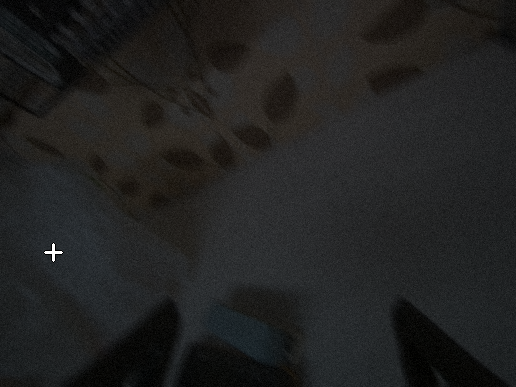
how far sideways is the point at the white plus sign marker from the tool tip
35.8cm to the left
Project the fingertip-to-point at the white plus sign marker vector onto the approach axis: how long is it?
20.1cm
